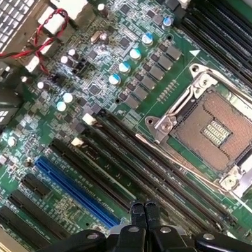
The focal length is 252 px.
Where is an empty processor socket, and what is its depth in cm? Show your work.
Location: (218, 133)
Endpoints: (189, 108), (243, 156)
Span in the image = √((243 − 189)² + (156 − 108)²) = 72 px
Real span ≈ 5.9 cm
Distance from the camera = focal length × real span ÷ span in the image = 252 × 5.9 ÷ 72 = 20.7 cm
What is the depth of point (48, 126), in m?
0.220
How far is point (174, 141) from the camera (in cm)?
21.0
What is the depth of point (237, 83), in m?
0.202
